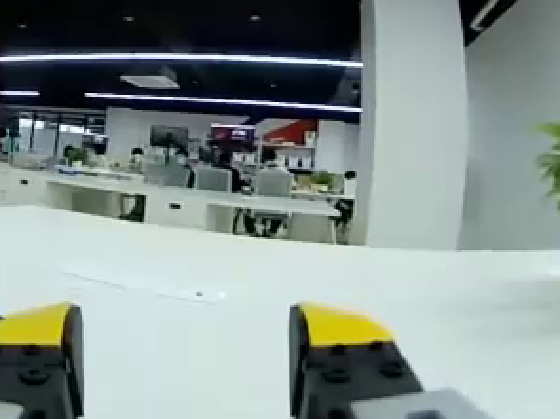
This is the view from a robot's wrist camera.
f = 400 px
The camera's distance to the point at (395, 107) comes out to 2.59 m.
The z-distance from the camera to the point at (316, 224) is 3.34 m.
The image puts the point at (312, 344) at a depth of 0.10 m.
